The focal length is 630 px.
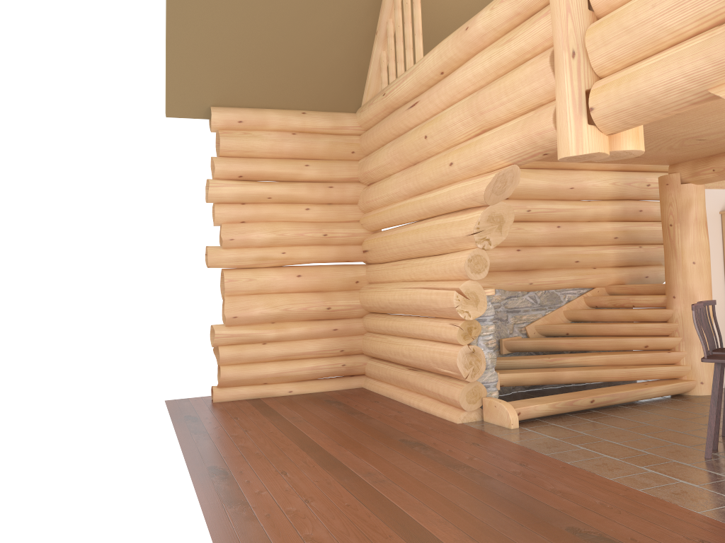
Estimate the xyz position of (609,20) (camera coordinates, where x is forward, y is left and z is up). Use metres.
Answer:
(4.75, -1.87, 1.90)

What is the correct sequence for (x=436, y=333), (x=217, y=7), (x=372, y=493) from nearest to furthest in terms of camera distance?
(x=372, y=493), (x=436, y=333), (x=217, y=7)

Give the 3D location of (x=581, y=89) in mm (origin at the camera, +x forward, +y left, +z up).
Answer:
(5058, -1765, 1469)

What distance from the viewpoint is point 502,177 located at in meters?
6.36

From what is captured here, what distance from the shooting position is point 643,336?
8.58 meters

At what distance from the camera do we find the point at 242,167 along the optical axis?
30.6 feet

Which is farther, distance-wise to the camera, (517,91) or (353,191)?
(353,191)

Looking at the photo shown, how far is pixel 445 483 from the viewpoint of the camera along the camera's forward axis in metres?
5.05

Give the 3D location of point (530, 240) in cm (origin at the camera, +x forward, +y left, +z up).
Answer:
(895, -240, 44)

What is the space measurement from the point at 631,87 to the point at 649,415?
4.12 meters

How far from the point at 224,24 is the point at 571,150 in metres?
5.63

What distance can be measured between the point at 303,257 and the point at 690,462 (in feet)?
19.9

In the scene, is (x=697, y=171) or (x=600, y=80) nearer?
(x=600, y=80)

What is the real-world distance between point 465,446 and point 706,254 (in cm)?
452

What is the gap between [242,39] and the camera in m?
8.87

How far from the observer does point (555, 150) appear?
564 centimetres

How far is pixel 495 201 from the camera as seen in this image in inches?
263

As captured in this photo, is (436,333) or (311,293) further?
(311,293)

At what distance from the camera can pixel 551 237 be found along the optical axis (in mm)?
9061

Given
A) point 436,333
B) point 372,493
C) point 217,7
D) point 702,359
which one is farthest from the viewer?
point 217,7

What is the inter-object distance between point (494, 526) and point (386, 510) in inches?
31.0

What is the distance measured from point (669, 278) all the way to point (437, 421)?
3773 millimetres

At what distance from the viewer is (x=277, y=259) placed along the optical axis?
31.5 ft
